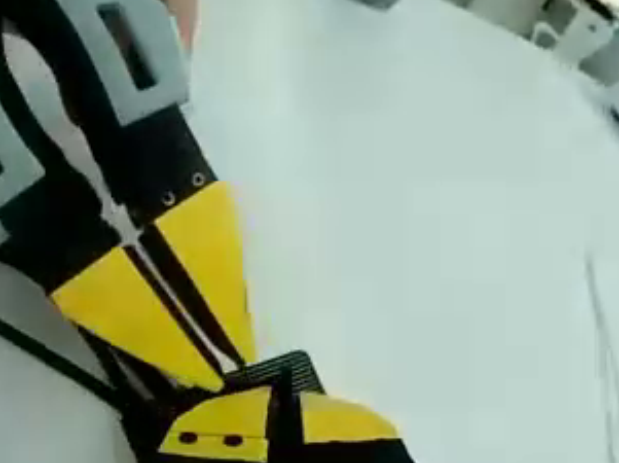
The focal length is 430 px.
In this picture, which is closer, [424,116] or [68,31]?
[68,31]

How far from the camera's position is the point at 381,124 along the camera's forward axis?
0.835ft

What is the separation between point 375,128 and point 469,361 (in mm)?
144

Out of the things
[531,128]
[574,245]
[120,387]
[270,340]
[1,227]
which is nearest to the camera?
[1,227]

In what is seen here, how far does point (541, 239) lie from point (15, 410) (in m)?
0.278

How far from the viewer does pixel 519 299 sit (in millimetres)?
205

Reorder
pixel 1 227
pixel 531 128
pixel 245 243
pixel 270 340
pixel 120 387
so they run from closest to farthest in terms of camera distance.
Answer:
pixel 1 227
pixel 120 387
pixel 270 340
pixel 245 243
pixel 531 128

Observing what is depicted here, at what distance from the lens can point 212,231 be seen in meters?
0.105

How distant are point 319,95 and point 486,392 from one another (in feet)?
0.609

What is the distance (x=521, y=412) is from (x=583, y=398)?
0.165 ft

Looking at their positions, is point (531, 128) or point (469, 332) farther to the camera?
point (531, 128)

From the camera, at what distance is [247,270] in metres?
0.160

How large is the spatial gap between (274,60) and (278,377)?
20.0 centimetres

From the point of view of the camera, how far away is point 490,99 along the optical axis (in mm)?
355

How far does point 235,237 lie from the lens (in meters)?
0.108

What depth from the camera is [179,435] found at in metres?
0.081

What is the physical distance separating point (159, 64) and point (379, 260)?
0.123m

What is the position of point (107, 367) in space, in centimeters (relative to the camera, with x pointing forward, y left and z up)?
(11.8, 6.1, -4.3)

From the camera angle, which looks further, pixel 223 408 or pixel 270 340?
pixel 270 340

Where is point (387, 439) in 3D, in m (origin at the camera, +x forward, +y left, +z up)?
(0.085, -0.017, -0.045)

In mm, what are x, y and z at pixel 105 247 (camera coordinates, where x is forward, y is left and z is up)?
(92, 46, -5)

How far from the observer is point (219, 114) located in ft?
0.679

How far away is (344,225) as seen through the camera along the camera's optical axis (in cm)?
19.2
